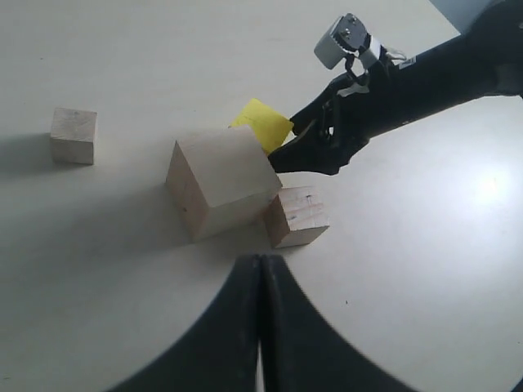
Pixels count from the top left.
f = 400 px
Find the true width of the medium cube at (298, 214). (in millimeters) A rough figure will do. Digits only.
66

Any idea how far the medium cube at (298, 214) is from the large cube at (222, 175), in millimeters? A rough figure will do. Digits only.
95

What's the z-distance of the large cube at (222, 175) from the camera, in millimeters? A rough figure will do. Digits only.
372

